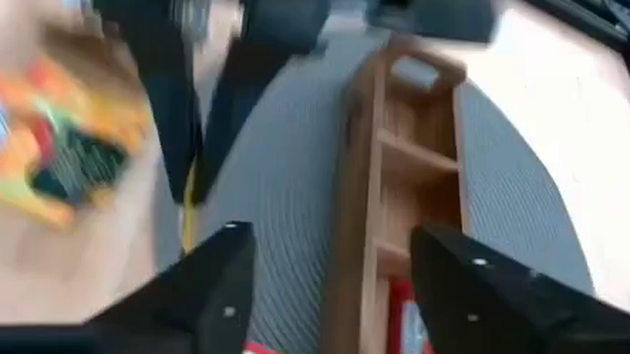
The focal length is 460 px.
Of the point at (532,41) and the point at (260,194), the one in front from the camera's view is the point at (260,194).
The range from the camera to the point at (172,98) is 15.8 centimeters.
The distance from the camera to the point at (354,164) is 32.6 centimeters.
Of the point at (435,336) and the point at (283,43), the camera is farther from the point at (283,43).
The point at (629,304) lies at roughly 42.5 centimeters from the camera.
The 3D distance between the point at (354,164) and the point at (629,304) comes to 29.1 centimeters.
